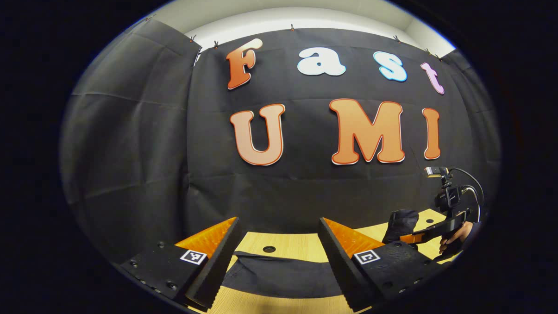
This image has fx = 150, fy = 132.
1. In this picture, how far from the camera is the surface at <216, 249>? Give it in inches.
2.9
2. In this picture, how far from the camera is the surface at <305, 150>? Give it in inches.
8.6
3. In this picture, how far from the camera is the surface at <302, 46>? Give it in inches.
7.9
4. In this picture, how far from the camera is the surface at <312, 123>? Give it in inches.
8.2
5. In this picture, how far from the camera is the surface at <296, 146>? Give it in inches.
8.7
